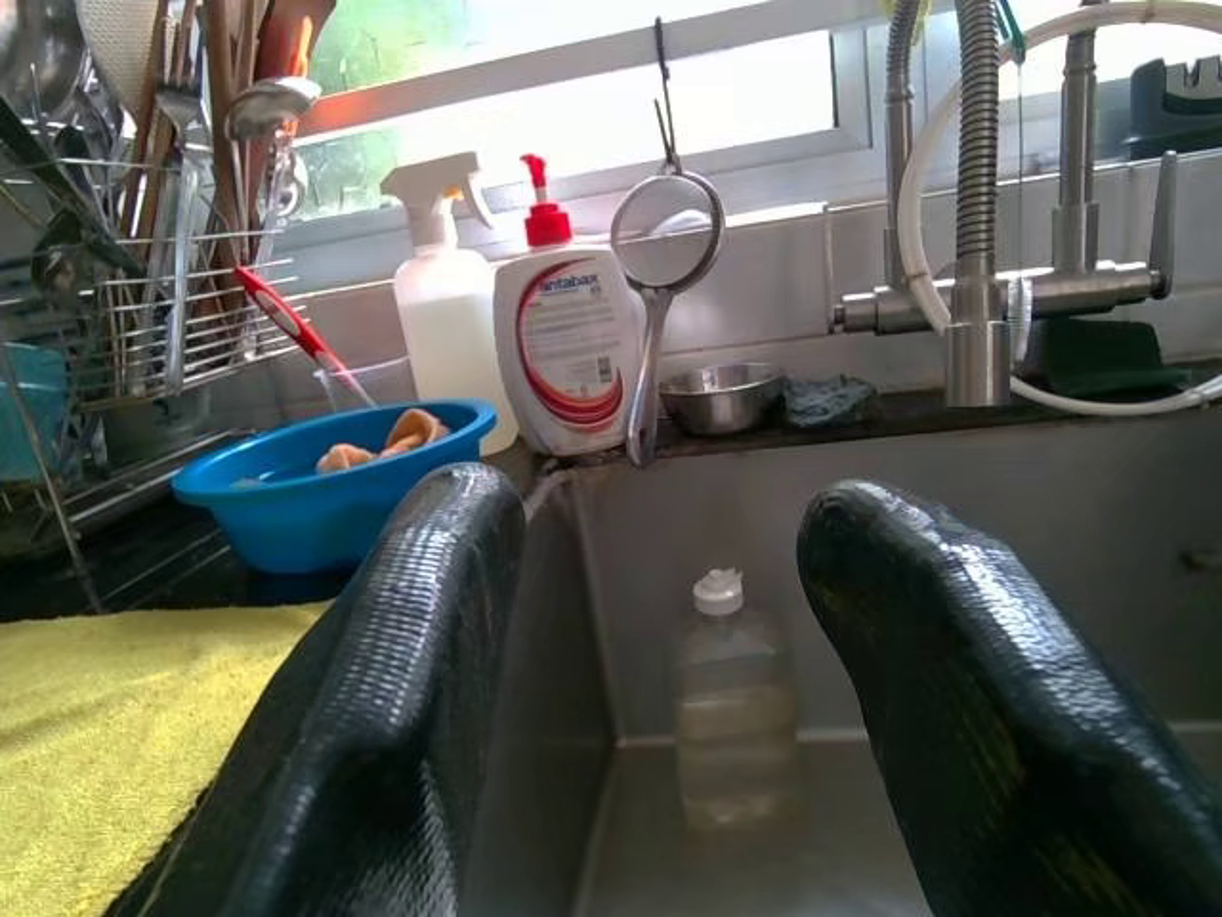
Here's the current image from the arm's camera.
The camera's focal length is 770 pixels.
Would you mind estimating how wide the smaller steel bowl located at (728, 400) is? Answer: 76 mm or so.
